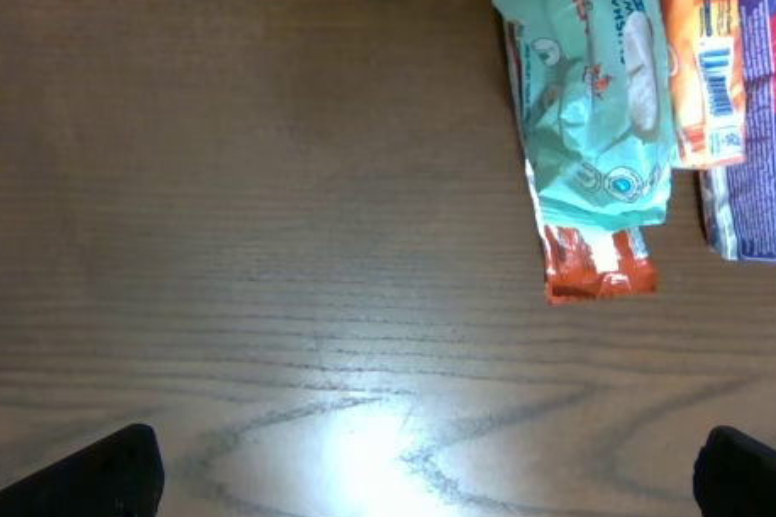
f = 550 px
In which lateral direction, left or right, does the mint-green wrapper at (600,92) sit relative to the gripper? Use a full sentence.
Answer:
Aligning the TCP with the mint-green wrapper at (600,92) requires a shift to the right.
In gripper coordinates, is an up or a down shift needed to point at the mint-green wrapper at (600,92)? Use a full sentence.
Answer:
In the gripper frame, the vertical direction toward the mint-green wrapper at (600,92) is up.
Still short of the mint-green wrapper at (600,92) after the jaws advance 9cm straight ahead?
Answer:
Yes.
